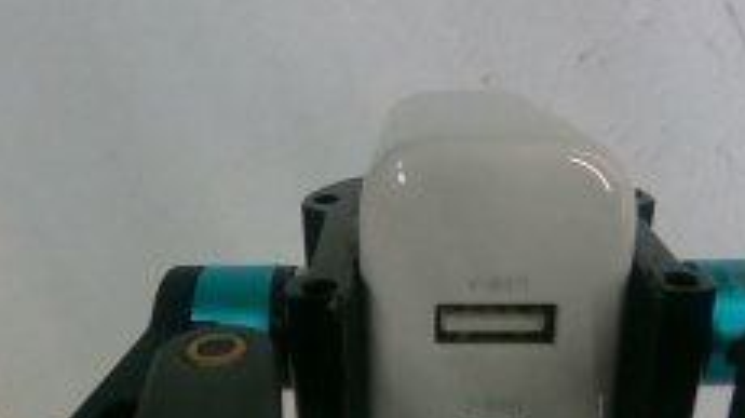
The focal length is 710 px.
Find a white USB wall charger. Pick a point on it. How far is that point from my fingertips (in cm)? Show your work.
Where the fingertips would meet: at (469, 315), depth ≈ 11.2 cm
White USB wall charger: at (497, 221), depth ≈ 8.3 cm
Ahead = object depth − fingertip depth = 8.3 − 11.2 = -2.9 cm
Right of the fingertips ≈ 0.1 cm
Down from the fingertips ≈ -1.3 cm
Straight-line distance = √(ahead² + right² + down²) = √((-2.9)² + 0.1² + (-1.3)²) = 3.2 cm
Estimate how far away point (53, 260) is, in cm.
19.9
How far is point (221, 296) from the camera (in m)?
0.09
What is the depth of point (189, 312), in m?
0.09
